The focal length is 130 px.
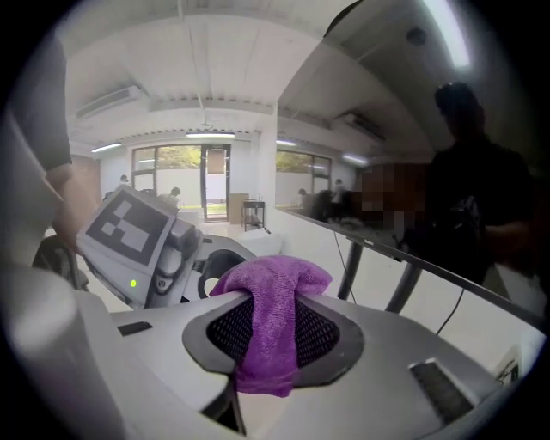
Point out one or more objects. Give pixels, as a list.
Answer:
- purple cloth (273,320)

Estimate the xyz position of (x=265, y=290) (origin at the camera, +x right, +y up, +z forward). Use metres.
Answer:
(-0.008, -0.050, 0.087)

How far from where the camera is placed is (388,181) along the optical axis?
0.626 ft

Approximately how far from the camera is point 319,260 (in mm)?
1234

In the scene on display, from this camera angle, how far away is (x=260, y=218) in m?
3.174

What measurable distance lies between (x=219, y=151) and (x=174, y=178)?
1.659 meters

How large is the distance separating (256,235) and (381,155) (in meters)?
1.745

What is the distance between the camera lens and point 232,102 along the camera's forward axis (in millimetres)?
1947

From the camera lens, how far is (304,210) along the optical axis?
1.576 feet

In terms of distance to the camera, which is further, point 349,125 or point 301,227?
point 301,227

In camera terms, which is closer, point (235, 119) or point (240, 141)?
point (235, 119)

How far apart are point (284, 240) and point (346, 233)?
1.740m

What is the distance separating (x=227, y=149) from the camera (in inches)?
135.95

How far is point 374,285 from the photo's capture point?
2.252 ft

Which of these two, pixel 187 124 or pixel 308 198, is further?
pixel 187 124

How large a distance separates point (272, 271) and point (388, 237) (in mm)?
231

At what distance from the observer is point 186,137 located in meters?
2.863

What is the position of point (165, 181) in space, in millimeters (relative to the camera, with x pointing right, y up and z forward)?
(-3477, 1227, 3256)
